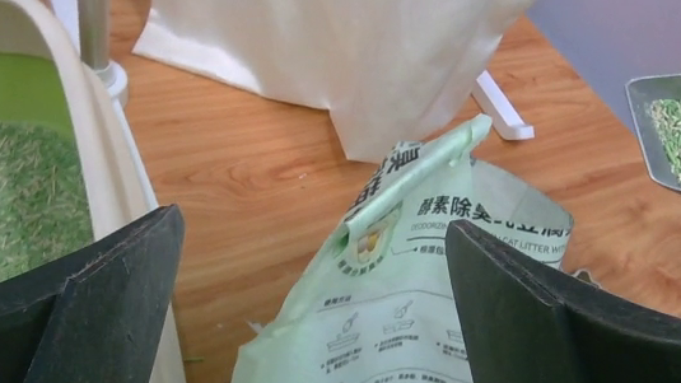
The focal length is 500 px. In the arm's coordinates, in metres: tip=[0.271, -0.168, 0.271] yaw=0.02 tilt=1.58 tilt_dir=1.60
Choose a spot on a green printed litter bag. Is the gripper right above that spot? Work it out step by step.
Green printed litter bag: pixel (357, 377)
Spot straight below the gripper: (239, 372)
Offset right in the image ≈ 0.071 m
Offset up in the image ≈ 0.012 m
Image right, in the arm's axes = (cos(yaw), sin(yaw)) = (cos(0.02), sin(0.02)) = (1.000, 0.020)
Image up, in the arm's axes = (-sin(yaw), cos(yaw)) = (-0.020, 1.000)
Move = offset right × image right + offset up × image up = 0.071 × (1.000, 0.020) + 0.012 × (-0.020, 1.000) = (0.071, 0.013) m
Target = tip + move = (0.271, -0.168) + (0.071, 0.013) = (0.342, -0.155) m
Distance to move = √(0.071² + 0.013²) = 0.072 m
Lined up (within 0.02 m)? 0.072 ≥ 0.02, so no
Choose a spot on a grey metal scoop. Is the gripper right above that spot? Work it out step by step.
Grey metal scoop: pixel (680, 87)
Spot straight below the gripper: (239, 372)
Offset right in the image ≈ 0.171 m
Offset up in the image ≈ 0.100 m
Image right, in the arm's axes = (cos(yaw), sin(yaw)) = (cos(0.02), sin(0.02)) = (1.000, 0.020)
Image up, in the arm's axes = (-sin(yaw), cos(yaw)) = (-0.020, 1.000)
Move = offset right × image right + offset up × image up = 0.171 × (1.000, 0.020) + 0.100 × (-0.020, 1.000) = (0.169, 0.103) m
Target = tip + move = (0.271, -0.168) + (0.169, 0.103) = (0.440, -0.065) m
Distance to move = √(0.169² + 0.103²) = 0.198 m
Lined up (within 0.02 m)? 0.198 ≥ 0.02, so no
